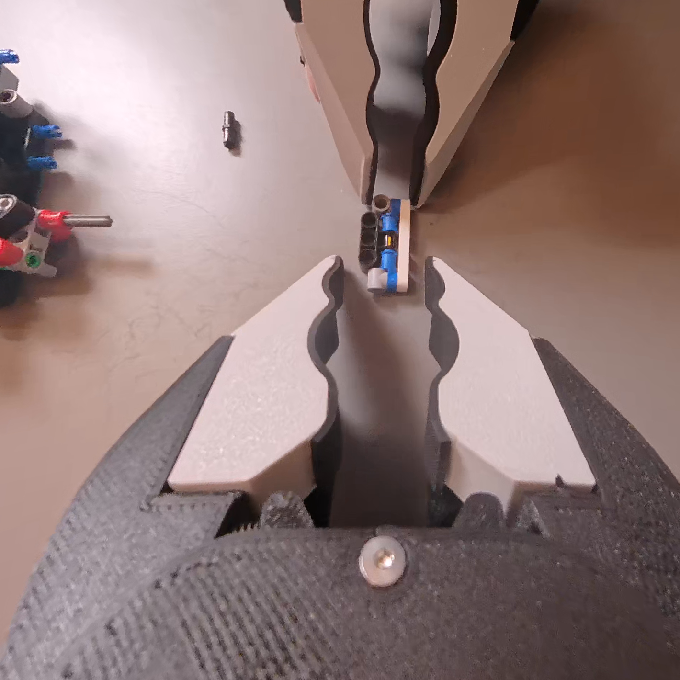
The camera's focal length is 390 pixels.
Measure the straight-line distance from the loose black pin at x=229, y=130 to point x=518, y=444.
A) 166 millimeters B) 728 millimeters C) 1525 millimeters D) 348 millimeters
A)
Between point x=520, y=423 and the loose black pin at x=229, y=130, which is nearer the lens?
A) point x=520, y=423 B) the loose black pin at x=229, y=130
A)
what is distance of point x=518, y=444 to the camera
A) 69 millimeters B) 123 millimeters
A)
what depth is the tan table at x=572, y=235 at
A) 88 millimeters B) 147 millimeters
B)
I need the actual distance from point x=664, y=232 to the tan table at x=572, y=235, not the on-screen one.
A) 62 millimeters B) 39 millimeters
B)
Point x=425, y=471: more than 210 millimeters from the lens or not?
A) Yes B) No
B)
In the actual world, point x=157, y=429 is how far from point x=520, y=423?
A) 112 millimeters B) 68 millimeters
B)
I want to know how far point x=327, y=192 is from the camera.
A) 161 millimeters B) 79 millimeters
A)
